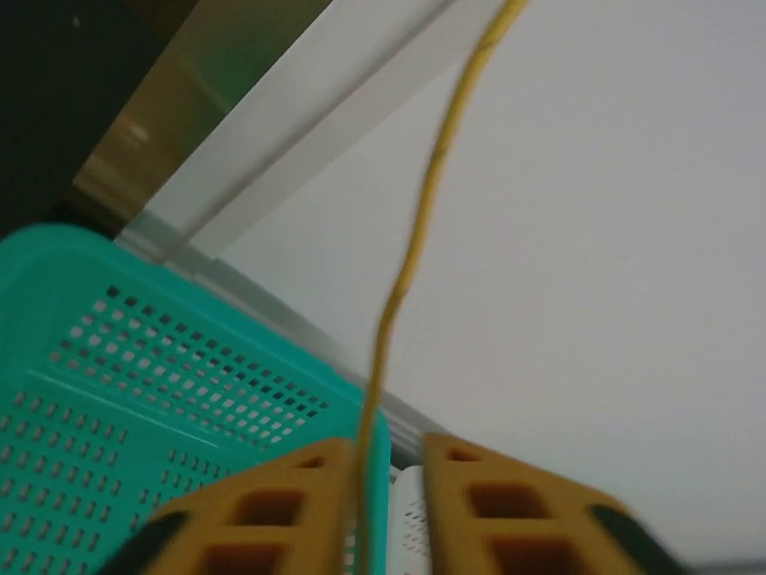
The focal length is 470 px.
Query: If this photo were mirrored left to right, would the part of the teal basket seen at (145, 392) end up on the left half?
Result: No.
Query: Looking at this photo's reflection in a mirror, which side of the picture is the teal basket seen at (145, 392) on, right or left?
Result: Right.
